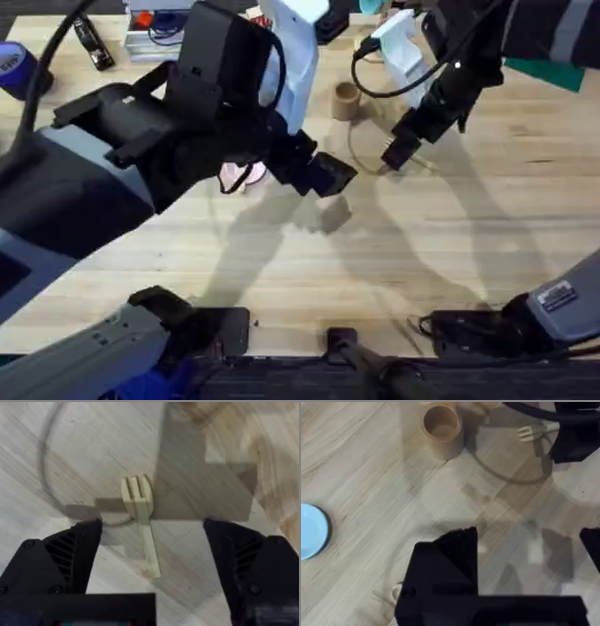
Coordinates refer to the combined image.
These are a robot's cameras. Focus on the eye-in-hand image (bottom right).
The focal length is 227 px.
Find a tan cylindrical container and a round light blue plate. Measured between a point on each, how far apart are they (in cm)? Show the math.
Tan cylindrical container: at (442, 429), depth ≈ 33.6 cm
Round light blue plate: at (302, 531), depth ≈ 31.6 cm
Difference in the image plane ≈ 24.4 cm
Depth difference = 33.6 - 31.6 = 2.0 cm
Distance = √(difference in the image plane² + depth difference²) = √(24.4² + 2.0²) = 24.5 cm
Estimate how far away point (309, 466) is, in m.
0.336
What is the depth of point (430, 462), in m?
0.344
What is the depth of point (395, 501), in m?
0.332
